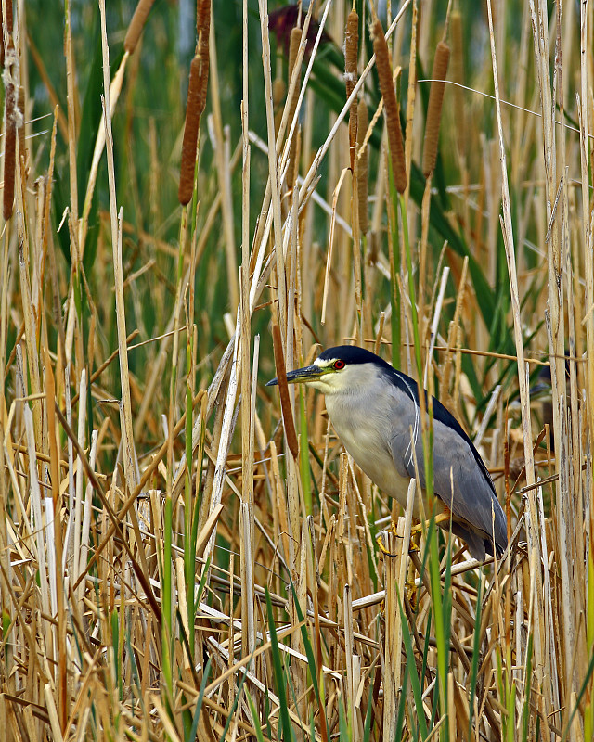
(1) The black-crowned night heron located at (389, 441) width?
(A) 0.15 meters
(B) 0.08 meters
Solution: (A)
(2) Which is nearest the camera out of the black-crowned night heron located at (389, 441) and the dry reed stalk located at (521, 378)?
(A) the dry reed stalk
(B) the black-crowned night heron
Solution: (A)
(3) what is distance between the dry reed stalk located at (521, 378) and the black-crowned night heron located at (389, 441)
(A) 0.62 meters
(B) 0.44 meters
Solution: (B)
